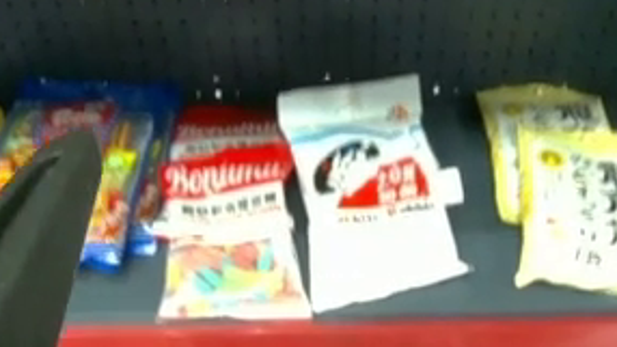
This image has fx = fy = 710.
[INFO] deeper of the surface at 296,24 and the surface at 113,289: The surface at 296,24.
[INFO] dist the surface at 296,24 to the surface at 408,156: 7in.
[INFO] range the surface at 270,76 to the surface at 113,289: 11in.
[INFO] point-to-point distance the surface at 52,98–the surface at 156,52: 5in.
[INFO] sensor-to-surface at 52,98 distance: 29in.
